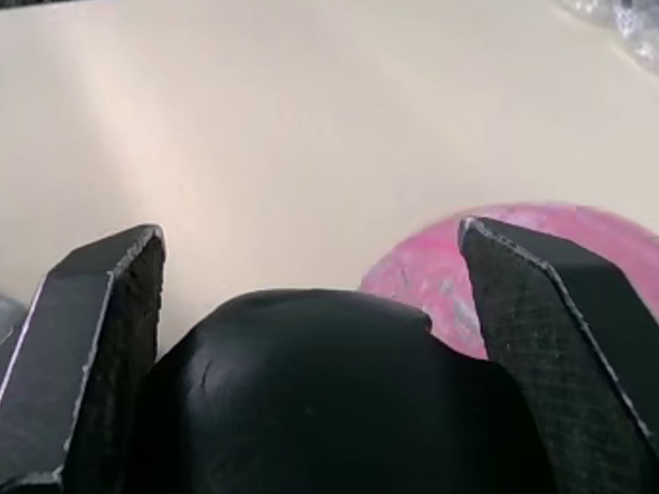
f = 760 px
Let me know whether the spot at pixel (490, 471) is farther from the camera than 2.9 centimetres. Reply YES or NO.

YES.

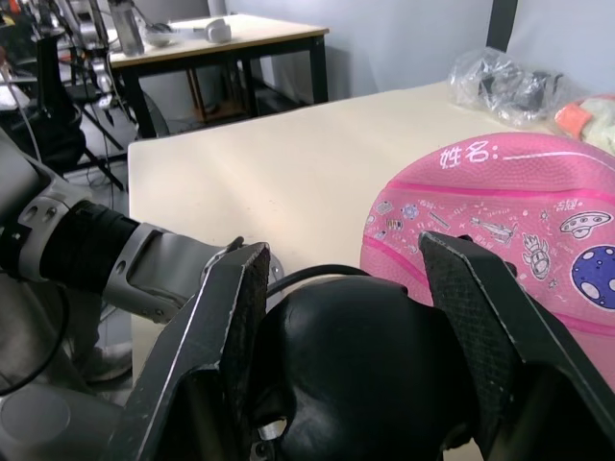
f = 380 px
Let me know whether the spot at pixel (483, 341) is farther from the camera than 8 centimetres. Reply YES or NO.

NO.

